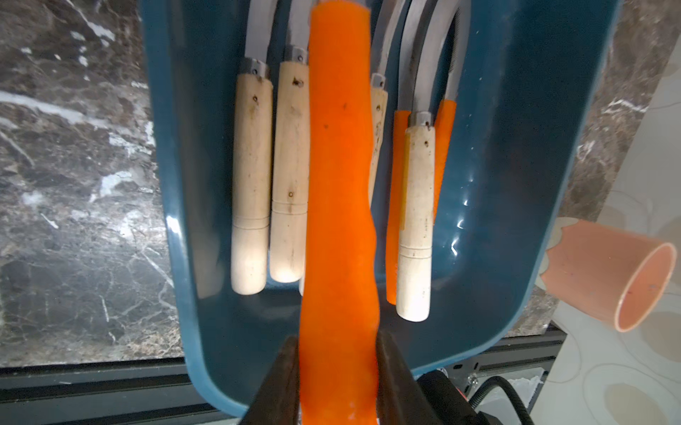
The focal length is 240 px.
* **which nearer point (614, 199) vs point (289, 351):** point (289, 351)
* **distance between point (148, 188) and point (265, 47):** 10.8 cm
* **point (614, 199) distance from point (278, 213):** 50.9 cm
